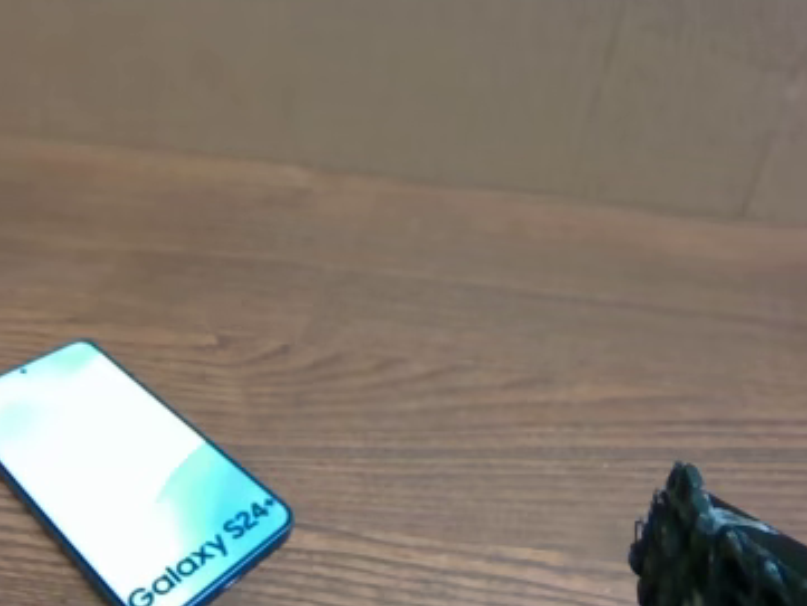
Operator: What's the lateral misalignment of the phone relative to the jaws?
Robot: left by 5.8 cm
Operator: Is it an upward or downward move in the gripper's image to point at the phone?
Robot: down
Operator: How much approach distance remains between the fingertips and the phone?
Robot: 14.1 cm
